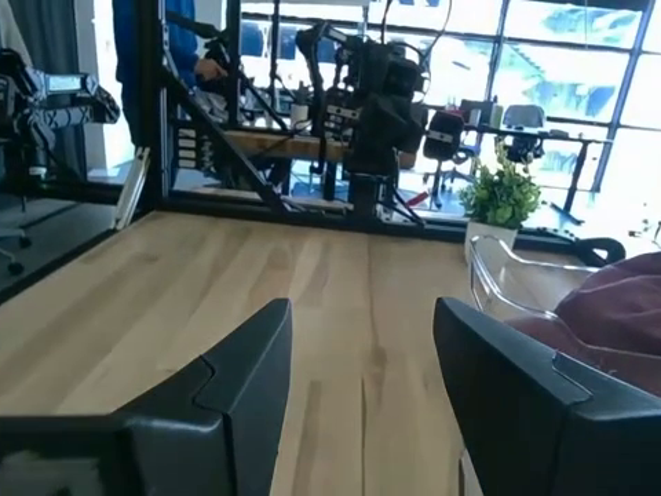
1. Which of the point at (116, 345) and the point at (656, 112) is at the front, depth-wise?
the point at (116, 345)
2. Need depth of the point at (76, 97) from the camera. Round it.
3 feet
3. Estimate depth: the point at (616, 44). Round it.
11 feet
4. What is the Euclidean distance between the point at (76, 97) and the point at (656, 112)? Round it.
13 feet
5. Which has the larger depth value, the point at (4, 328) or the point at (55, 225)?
the point at (55, 225)
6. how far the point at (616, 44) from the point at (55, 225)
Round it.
13 feet
